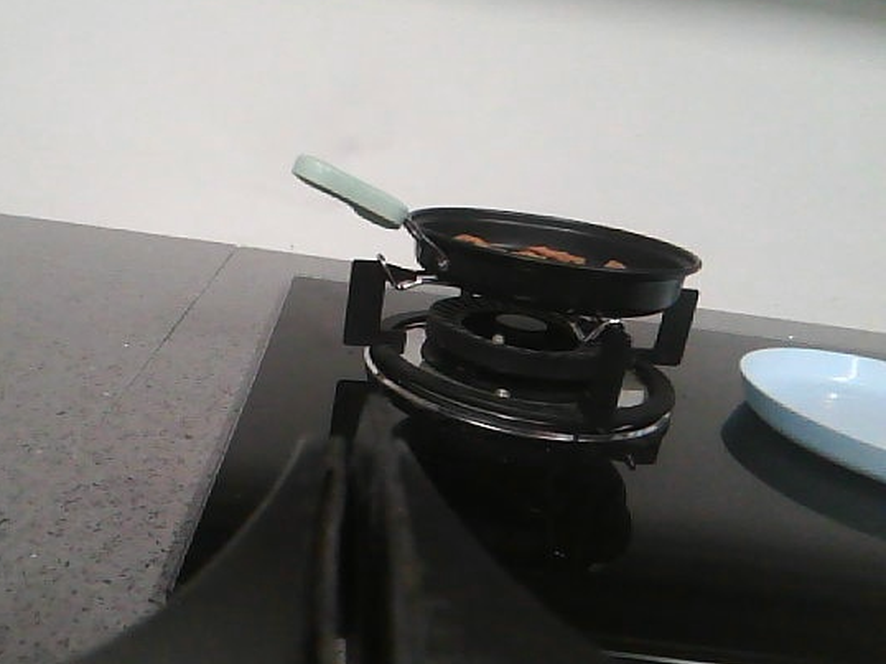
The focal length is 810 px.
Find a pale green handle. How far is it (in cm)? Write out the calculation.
Location: (368, 200)
Edges: (295, 163), (404, 221)
Size in pixels = sqrt((404 - 295)^2 + (221 - 163)^2) = 123 px
Real size ≈ 6.2 cm
Distance = focal length * real size / size in pixels = 810 * 6.2 / 123 = 40.8 cm
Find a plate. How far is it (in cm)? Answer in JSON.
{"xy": [822, 397], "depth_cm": 48.9}
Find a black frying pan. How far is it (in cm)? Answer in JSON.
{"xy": [643, 289], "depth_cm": 39.5}
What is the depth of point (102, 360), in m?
0.44
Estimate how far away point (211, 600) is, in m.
0.07
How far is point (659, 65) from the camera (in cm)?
68.8
